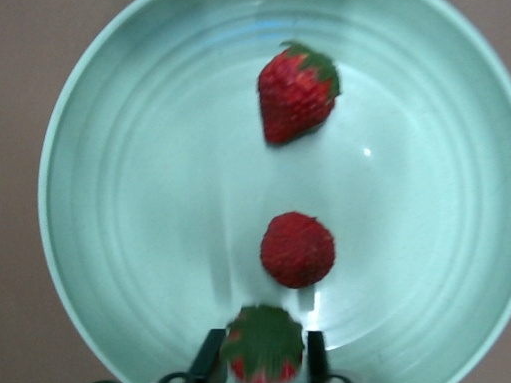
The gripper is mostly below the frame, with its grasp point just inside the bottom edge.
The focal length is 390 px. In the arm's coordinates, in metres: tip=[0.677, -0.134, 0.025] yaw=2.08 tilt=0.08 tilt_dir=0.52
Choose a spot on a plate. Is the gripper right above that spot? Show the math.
Plate: at (86, 157)
Spot straight below the gripper: (268, 344)
Gap right in the picture ≈ -0.072 m
Gap up in the picture ≈ 0.090 m
Picture right, in the arm's axes = (cos(yaw), sin(yaw)) = (cos(2.08), sin(2.08)) = (-0.487, 0.873)
Picture up, in the arm's axes = (-sin(yaw), cos(yaw)) = (-0.873, -0.487)
Move = gap right × picture right + gap up × picture up = -0.072 × (-0.487, 0.873) + 0.090 × (-0.873, -0.487) = (-0.044, -0.107) m
Goal = tip + move = (0.677, -0.134) + (-0.044, -0.107) = (0.633, -0.241) m
Length of the move = √((-0.044)² + (-0.107)²) = 0.116 m
Lined up (within 0.02 m)? 0.116 ≥ 0.02, so no
